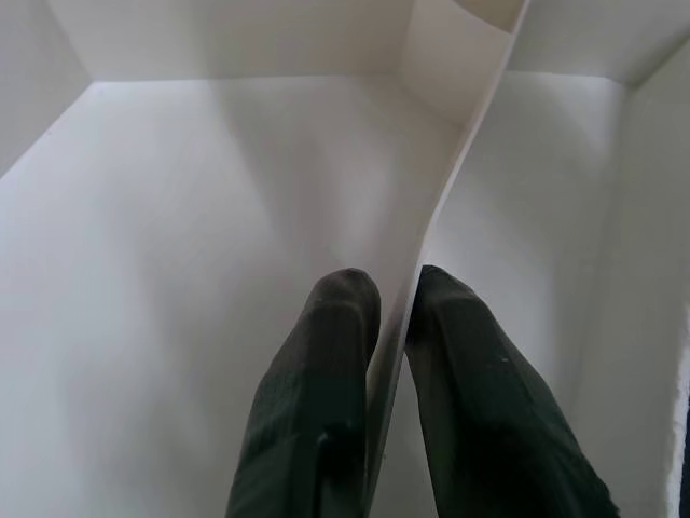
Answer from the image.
please estimate depth for the spot at pixel (313, 131)
Answer in a sentence.
Answer:
Its depth is about 18.2 cm.
how far away is the spot at pixel (583, 79) from the camera in this shot
Answer in a sentence.
Answer:
It's about 18.6 cm away.
What's the distance to the spot at pixel (428, 299) from the camera position? Answer in a sentence.
Answer:
I'd say 7.9 cm.
Estimate the camera's range to the spot at pixel (277, 414). Tell me briefly.
Answer:
Estimated at 6.1 cm.
distance camera the spot at pixel (195, 161)
Tell me briefly.
Answer:
18.0 cm from the camera.
distance from the spot at pixel (277, 414) to the spot at pixel (585, 64)? Tell me briefly.
Answer:
Roughly 19.1 cm in a straight line.
